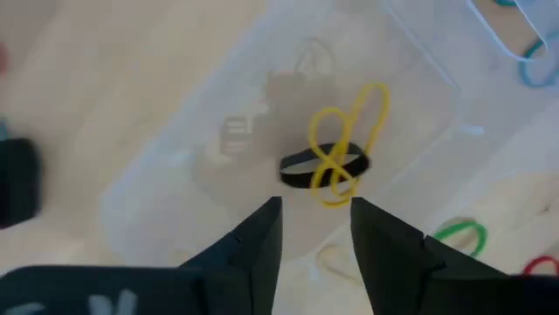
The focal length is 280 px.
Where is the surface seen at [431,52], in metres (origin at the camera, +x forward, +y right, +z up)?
(0.184, 0.099, 0.071)

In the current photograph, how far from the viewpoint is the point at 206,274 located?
35 millimetres

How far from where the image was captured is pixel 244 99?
0.613ft

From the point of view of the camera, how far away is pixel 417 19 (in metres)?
0.179

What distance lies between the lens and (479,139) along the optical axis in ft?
0.653

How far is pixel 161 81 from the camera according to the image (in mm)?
183

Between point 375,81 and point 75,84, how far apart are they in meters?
0.195

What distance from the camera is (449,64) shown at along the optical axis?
0.611ft

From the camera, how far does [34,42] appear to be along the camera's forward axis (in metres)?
0.175

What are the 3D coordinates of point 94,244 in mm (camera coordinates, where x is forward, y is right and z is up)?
(208, -139, -62)

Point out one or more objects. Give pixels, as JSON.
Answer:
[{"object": "clear bin", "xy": [175, 166]}]

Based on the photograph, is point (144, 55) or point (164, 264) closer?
point (144, 55)

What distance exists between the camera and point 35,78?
0.180 meters

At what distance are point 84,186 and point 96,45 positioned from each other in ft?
0.315

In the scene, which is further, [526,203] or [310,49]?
[526,203]

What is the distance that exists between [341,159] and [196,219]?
11.2cm

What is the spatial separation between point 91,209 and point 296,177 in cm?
15.0
